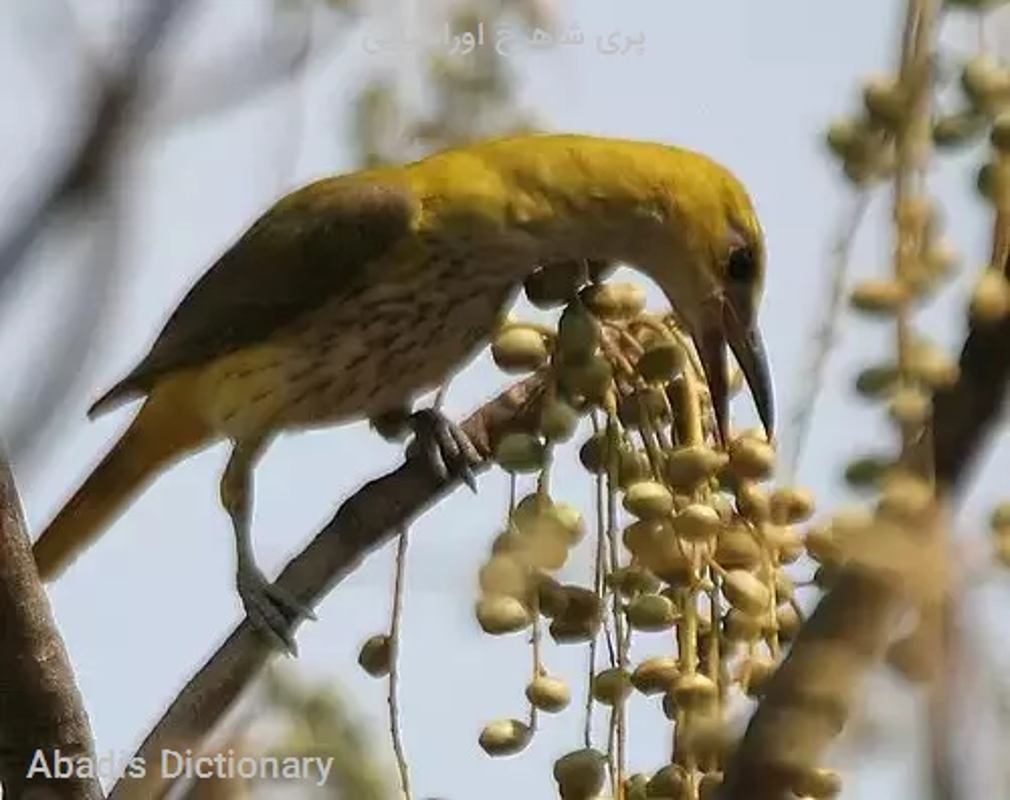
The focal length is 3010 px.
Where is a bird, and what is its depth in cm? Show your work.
Pixel: (415, 310)
Edges: (33, 546), (730, 176)
Size in pixels = sqrt((730 - 33)^2 + (546 - 176)^2) = 789 px
Physical size ≈ 21.0 cm
Distance from the camera = focal length * physical size / size in pixels = 3010 * 21.0 / 789 = 80.1 cm
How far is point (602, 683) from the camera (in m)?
0.53
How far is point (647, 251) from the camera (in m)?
0.77
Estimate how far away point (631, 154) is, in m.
0.78
